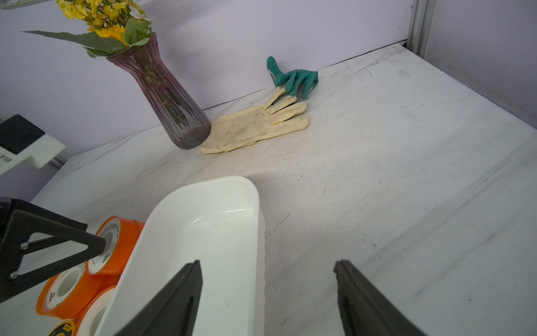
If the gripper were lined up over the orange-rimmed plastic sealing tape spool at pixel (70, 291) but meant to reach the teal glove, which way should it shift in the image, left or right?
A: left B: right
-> B
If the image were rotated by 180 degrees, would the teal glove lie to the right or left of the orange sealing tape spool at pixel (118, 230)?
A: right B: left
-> B
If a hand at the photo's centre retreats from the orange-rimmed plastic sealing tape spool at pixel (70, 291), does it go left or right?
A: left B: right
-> B
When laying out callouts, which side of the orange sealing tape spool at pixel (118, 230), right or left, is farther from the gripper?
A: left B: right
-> A
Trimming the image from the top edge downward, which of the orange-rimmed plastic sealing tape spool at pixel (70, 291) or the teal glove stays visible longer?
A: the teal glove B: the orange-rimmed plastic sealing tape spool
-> B
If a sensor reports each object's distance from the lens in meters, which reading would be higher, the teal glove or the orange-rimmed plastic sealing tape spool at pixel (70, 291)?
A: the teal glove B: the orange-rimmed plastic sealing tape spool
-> A
